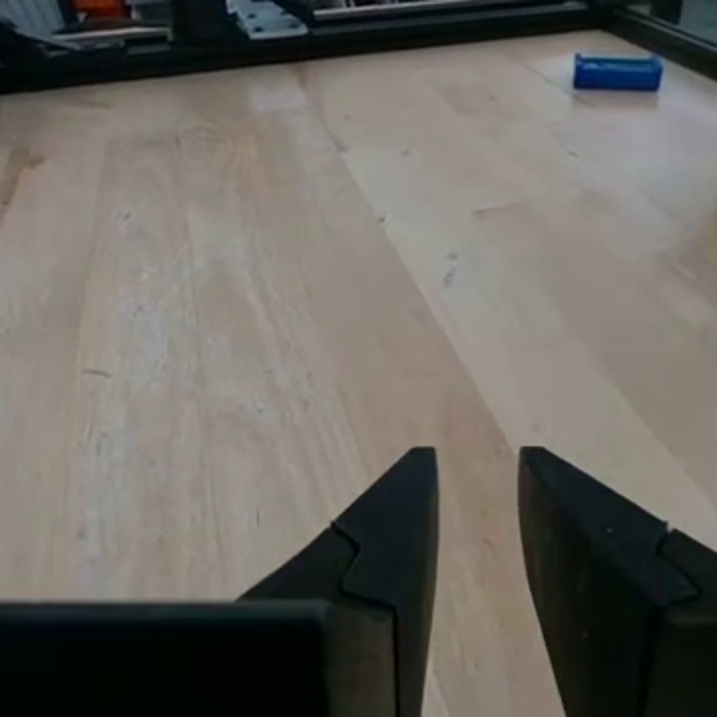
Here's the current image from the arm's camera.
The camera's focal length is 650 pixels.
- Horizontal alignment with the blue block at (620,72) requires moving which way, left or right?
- Should be right.
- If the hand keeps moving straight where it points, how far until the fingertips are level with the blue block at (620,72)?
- Roughly 413 mm ahead of the tips.
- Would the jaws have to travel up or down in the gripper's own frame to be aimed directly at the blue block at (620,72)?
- It's up.
